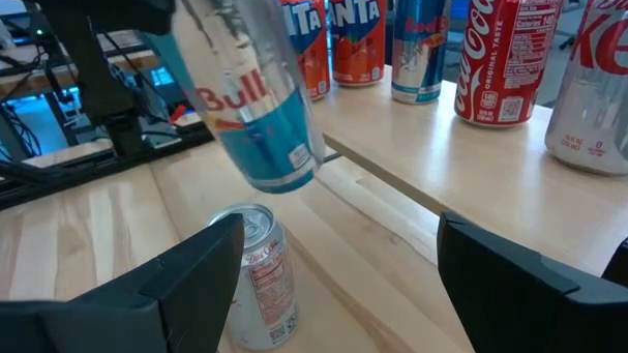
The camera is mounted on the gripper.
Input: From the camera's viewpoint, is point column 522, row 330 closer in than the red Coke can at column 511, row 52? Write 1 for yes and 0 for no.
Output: 1
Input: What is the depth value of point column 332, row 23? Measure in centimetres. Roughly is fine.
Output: 38 cm from the camera.
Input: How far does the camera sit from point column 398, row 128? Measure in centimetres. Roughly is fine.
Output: 32 cm.
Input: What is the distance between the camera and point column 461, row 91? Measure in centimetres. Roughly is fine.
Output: 30 cm from the camera.
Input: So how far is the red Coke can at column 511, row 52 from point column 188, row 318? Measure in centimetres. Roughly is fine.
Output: Around 29 cm, point to point.
